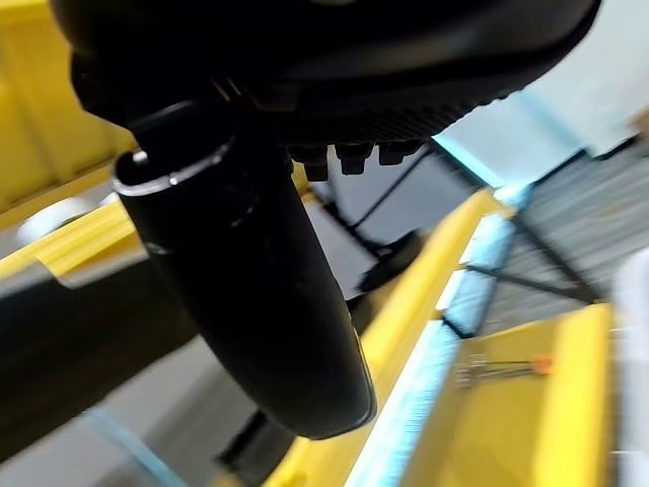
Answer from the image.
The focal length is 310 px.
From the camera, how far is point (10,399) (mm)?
161 mm

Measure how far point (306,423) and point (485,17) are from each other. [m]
0.092 m

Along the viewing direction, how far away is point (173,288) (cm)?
6.2 cm

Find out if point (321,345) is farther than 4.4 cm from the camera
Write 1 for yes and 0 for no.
1

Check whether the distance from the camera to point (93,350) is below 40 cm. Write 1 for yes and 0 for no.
1

